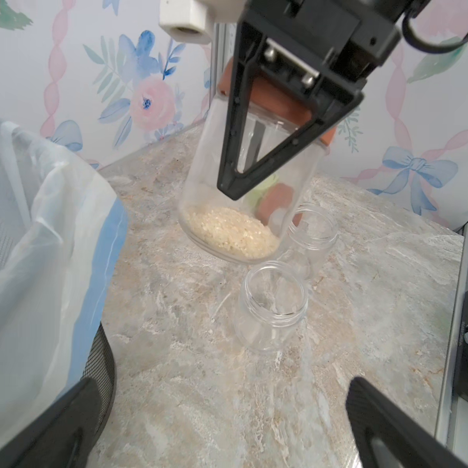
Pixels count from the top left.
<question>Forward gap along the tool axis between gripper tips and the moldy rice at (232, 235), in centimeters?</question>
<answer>10.4 cm</answer>
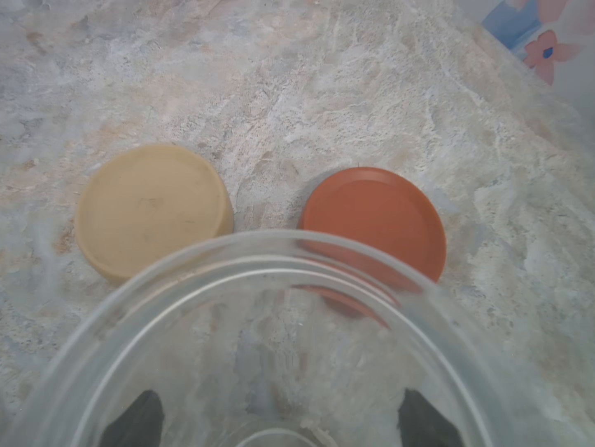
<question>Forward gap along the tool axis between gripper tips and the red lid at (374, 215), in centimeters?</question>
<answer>9.4 cm</answer>
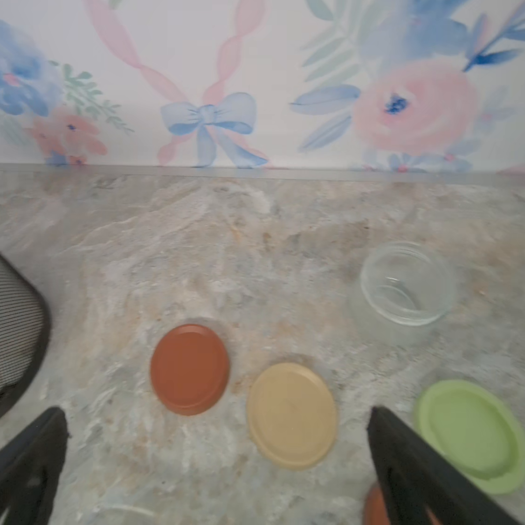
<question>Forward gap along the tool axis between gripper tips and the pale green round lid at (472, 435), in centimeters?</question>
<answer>11.1 cm</answer>
